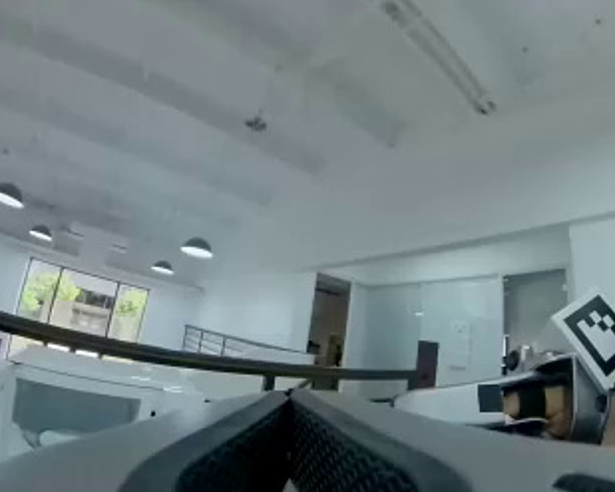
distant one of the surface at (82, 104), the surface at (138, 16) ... surface at (82, 104)
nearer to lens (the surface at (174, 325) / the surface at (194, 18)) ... surface at (194, 18)
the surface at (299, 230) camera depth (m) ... 4.85
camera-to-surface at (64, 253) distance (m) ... 5.78
